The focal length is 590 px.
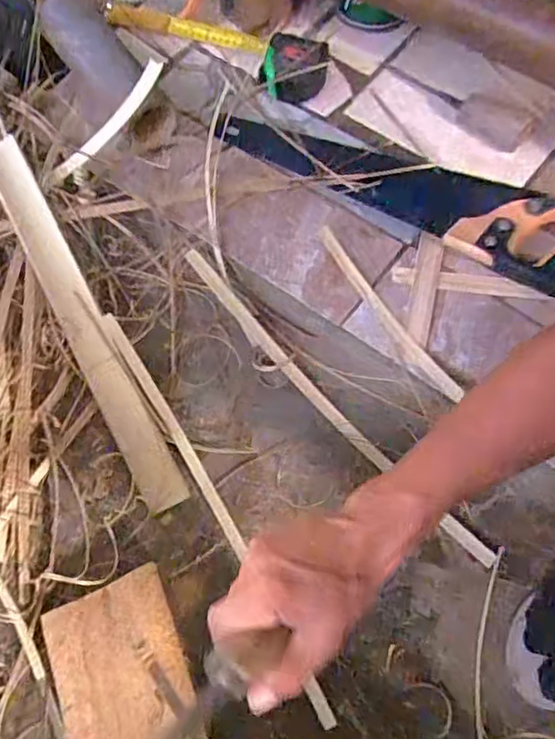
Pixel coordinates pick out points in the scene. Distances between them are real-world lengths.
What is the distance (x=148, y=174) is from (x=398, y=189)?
29.2 centimetres

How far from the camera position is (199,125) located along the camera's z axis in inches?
28.70

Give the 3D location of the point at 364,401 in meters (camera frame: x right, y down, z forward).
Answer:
(0.095, 0.037, 0.658)

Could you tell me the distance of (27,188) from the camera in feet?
2.126

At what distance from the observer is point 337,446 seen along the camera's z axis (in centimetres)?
63.2

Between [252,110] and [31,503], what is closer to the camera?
[31,503]

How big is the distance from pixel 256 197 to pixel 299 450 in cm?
30.3

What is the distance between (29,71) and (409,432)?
0.647 metres

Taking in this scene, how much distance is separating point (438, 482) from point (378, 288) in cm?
31.2

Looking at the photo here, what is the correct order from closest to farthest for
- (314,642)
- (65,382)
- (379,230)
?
(314,642), (65,382), (379,230)

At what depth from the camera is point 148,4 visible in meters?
0.820

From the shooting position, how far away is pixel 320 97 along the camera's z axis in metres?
0.755

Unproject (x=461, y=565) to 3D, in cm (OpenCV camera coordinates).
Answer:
(18.0, 19.3, 58.3)

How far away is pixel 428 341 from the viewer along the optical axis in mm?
644

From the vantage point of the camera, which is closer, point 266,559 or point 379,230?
point 266,559

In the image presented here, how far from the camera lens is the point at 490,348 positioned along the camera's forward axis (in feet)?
2.107

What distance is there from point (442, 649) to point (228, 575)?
215 mm

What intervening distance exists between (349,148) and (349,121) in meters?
0.044

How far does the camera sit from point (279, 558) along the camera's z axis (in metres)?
0.378

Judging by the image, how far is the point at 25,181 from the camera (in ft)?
2.129

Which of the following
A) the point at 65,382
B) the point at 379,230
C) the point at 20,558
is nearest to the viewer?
the point at 20,558

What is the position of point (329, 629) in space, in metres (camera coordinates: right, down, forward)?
(0.033, 0.167, 0.373)

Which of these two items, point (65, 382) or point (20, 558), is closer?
point (20, 558)
